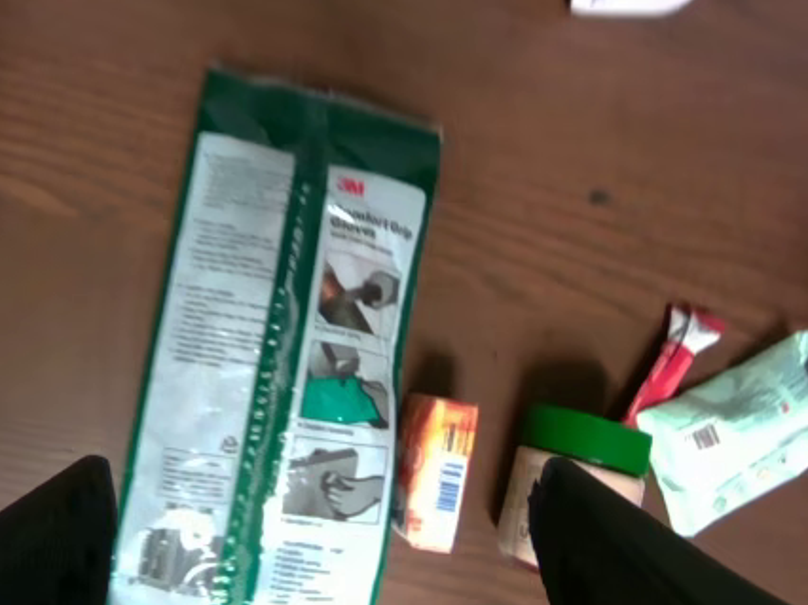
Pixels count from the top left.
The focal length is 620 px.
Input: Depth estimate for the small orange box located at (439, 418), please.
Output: 0.314m
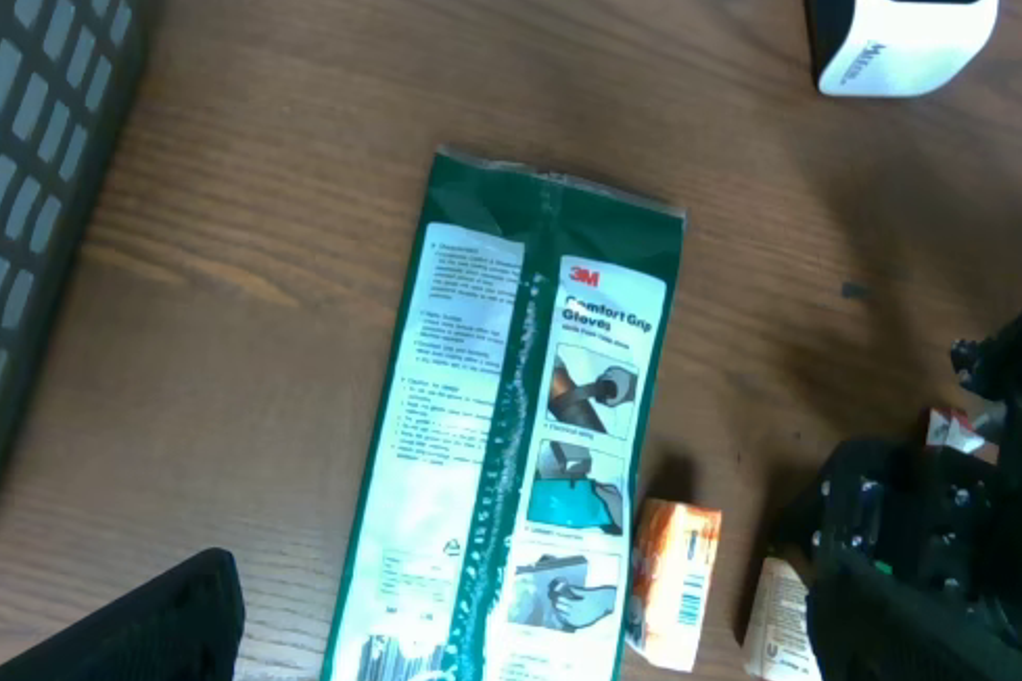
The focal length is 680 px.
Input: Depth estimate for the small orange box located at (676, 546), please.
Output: 0.321m
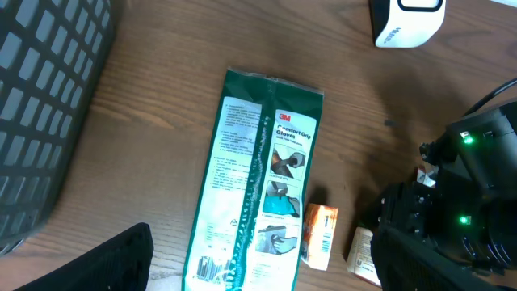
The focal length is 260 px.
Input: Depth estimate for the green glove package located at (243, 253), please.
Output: 0.311m
